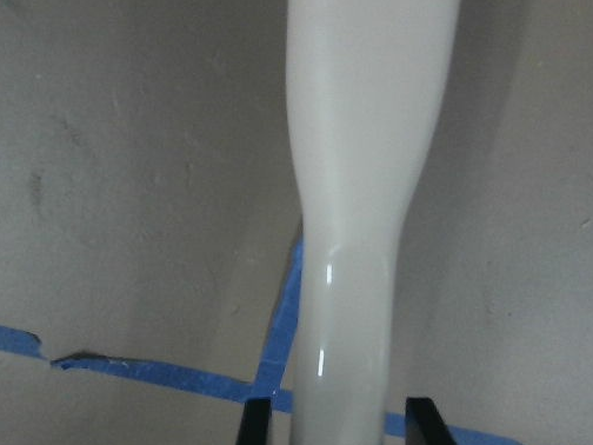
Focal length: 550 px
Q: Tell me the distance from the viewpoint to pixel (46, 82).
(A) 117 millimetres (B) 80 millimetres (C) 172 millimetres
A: C
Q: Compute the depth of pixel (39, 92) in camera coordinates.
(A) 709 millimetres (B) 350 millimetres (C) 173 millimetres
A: C
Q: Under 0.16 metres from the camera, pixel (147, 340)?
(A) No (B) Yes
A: A
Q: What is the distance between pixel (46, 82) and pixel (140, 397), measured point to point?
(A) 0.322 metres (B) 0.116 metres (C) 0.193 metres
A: B
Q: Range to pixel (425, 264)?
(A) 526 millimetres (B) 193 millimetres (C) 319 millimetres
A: B
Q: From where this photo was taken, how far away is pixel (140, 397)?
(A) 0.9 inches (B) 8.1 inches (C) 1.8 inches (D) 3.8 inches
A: B
